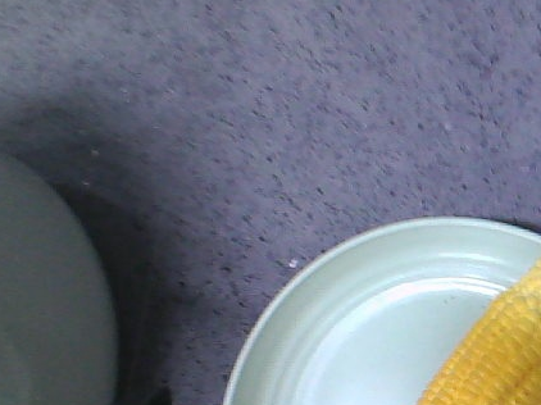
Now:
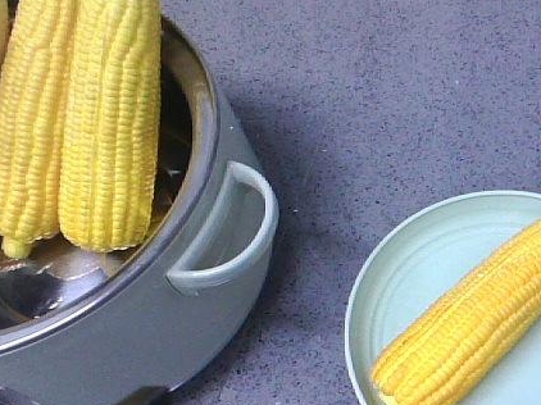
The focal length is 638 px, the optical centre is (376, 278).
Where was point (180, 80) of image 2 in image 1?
out of view
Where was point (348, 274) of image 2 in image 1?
[233, 359]
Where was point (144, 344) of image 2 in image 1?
out of view
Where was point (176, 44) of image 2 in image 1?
out of view
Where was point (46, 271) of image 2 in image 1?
out of view
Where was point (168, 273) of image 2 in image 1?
out of view
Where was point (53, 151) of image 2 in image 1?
out of view
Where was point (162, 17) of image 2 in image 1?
out of view
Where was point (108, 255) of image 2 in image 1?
out of view
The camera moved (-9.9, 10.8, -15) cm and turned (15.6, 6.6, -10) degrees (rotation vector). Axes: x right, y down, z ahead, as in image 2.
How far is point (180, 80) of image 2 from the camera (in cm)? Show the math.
Same point in image 1: out of view, so can't triangulate
Depth by eye ≈ 35.5 cm
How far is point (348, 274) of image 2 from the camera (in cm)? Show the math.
Same point in image 1: (233, 359)
Lens distortion: small
Without the rotation = (233, 359) rotated by (-15.6, -6.6, 10) degrees = (110, 515)
Disparity in y = 515 − 274 = 241 px
Pixels from centre = 515 − 278 = 237 px
Depth = (focal length × move down − pixels from centre × move ahead) ÷ disparity = (638 × 10.8 − 237 × (-15)) ÷ 241 = (6890.4 − (-3555)) ÷ 241 = 10445.4 ÷ 241 = 43.3 cm
